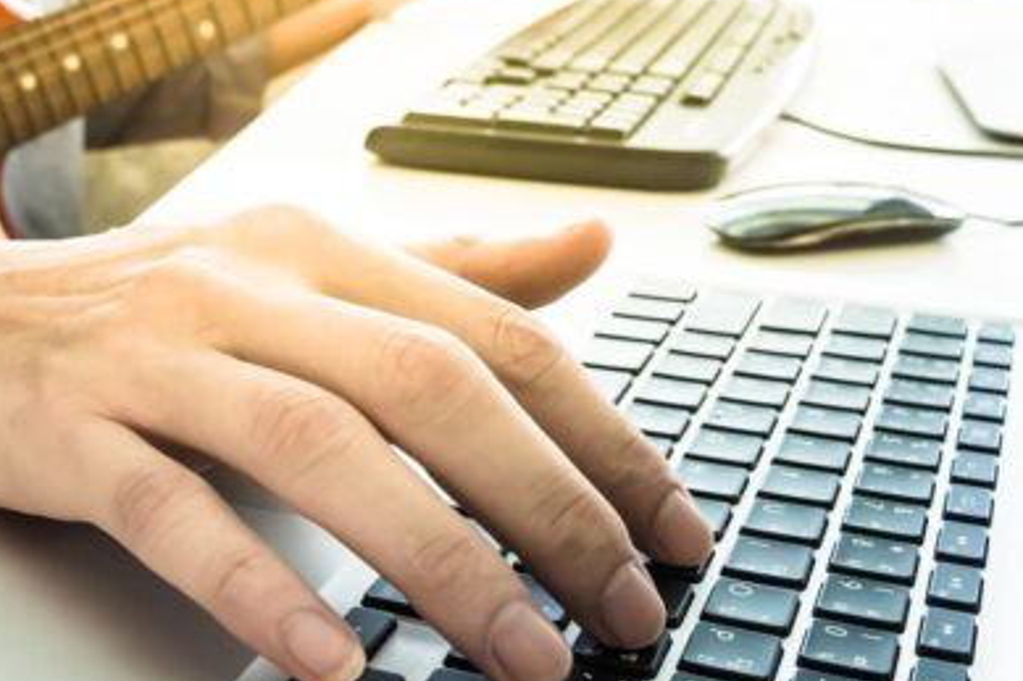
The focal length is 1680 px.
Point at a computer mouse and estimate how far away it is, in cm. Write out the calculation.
Position in the image: (827, 216)
Edge pixels: (703, 216), (963, 214)
Size in pixels = √((963 − 703)² + (216 − 214)²) = 260 px
Physical size ≈ 11.2 cm
Depth = focal length × physical size ÷ size in pixels = 1680 × 11.2 ÷ 260 = 72.4 cm
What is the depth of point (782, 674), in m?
0.447
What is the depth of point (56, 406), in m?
0.507
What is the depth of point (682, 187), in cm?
79.3
